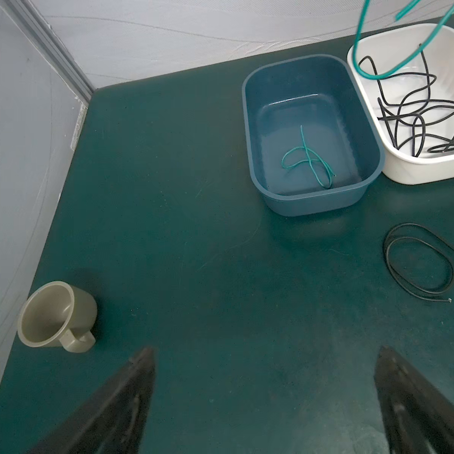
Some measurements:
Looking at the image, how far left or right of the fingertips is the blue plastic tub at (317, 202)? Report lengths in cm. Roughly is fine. right by 7 centimeters
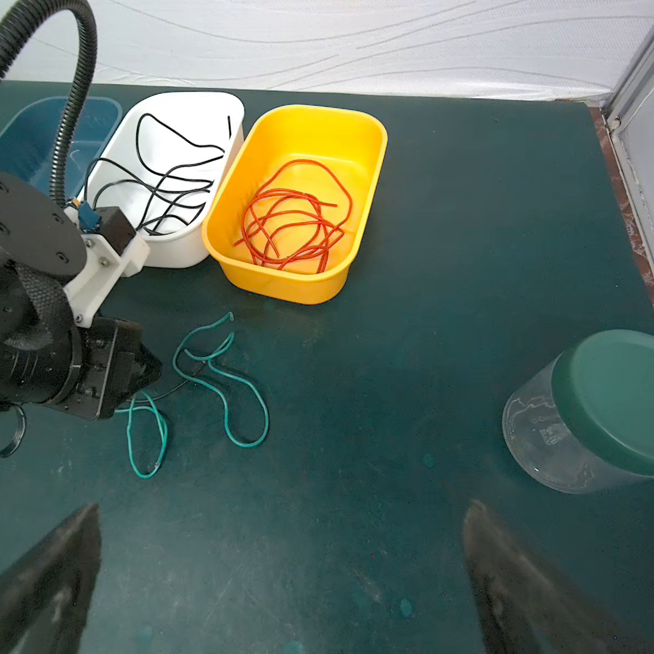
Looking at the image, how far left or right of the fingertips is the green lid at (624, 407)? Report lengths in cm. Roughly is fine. right by 20 centimeters
